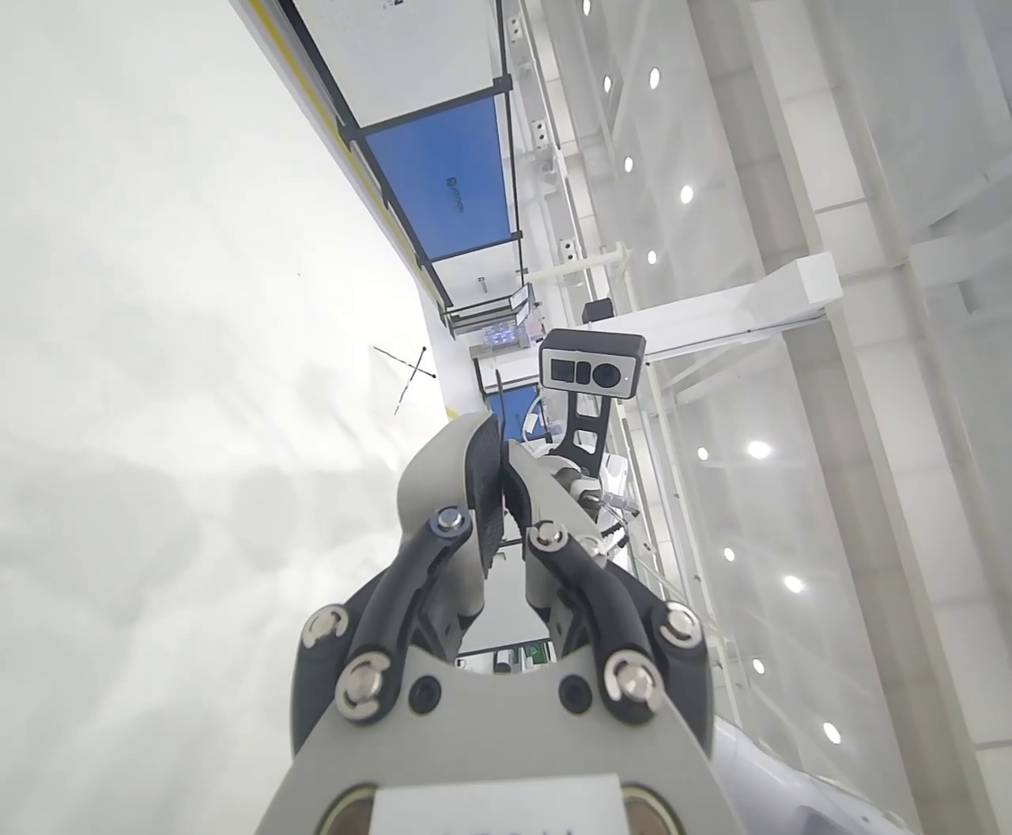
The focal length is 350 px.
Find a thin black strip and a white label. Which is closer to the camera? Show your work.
Thin black strip: pixel (500, 85), depth ~ 190.9 cm
White label: pixel (560, 804), depth ~ 5.2 cm
Compare the depths: 5.2 < 190.9
Closer: white label
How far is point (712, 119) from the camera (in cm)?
358.0
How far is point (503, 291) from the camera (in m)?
3.703
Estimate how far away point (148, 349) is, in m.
0.161
